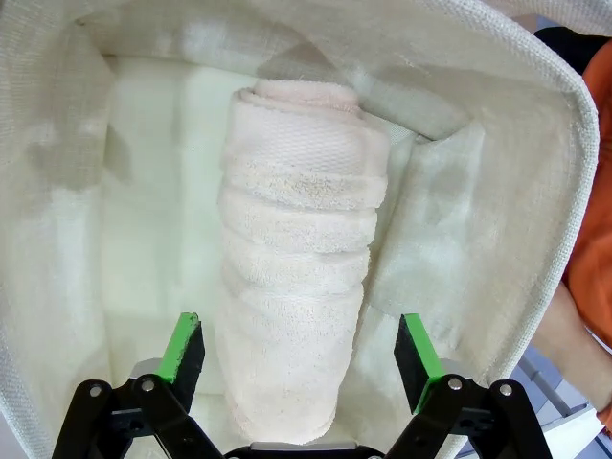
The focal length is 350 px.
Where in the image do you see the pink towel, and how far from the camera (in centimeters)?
[299,268], 14.8 centimeters

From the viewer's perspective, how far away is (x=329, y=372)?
0.573 feet

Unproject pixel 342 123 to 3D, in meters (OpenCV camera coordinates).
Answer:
(0.015, -0.043, 0.135)

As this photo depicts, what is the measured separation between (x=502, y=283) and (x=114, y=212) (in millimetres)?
212

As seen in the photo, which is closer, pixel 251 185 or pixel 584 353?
pixel 251 185

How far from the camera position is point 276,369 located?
16.4cm

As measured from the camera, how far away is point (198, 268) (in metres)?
0.209

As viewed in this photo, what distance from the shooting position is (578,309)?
30.9cm

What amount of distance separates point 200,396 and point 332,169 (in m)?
0.216

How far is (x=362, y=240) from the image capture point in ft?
0.512

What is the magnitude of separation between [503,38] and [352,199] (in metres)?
0.088

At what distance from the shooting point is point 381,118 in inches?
7.71

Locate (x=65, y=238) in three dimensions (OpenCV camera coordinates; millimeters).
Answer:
(-126, 4, 151)

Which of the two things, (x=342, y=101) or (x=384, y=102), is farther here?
(x=384, y=102)

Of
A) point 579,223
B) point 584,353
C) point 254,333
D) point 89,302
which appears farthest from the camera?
point 584,353

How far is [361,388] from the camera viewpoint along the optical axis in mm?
246

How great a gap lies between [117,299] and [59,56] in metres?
0.155

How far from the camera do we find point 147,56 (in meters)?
0.153
